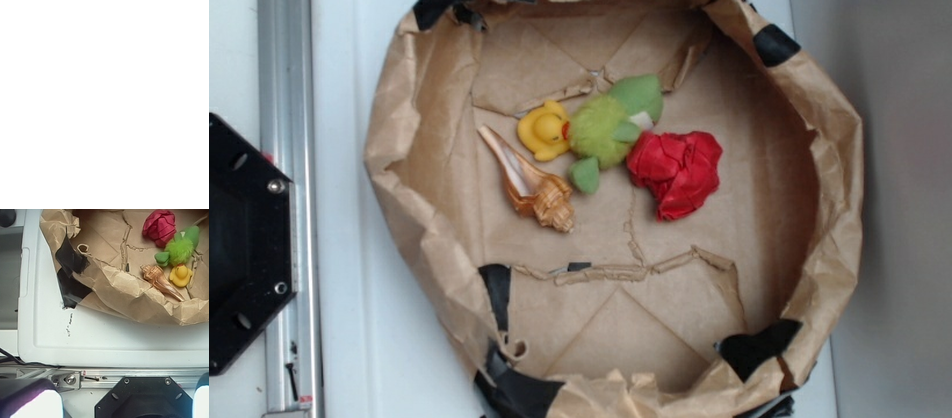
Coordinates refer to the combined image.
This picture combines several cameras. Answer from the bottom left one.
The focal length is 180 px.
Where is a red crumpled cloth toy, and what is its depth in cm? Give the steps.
Location: (159, 223)
Opposite edges: (151, 240), (170, 211)
Size in pixels = √((170 − 151)² + (240 − 211)²) = 35 px
Physical size ≈ 4.9 cm
Depth = focal length × physical size ÷ size in pixels = 180 × 4.9 ÷ 35 = 25.2 cm
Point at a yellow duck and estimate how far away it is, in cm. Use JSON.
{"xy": [180, 275], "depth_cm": 26.8}
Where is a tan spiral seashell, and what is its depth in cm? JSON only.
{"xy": [160, 280], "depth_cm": 27.0}
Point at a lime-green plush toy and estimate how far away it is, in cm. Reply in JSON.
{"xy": [180, 247], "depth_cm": 25.1}
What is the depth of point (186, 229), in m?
0.258
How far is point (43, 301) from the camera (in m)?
0.289
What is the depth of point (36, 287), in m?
0.290
